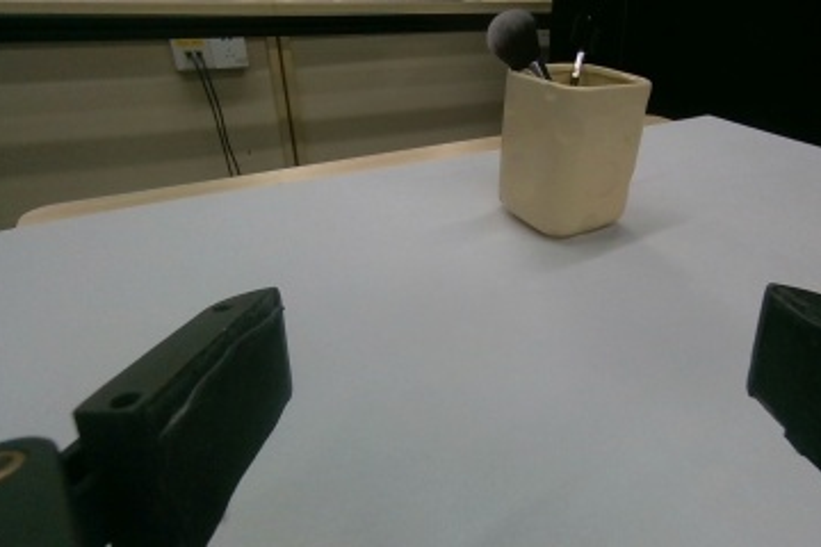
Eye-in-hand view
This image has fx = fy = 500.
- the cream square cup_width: 4 in
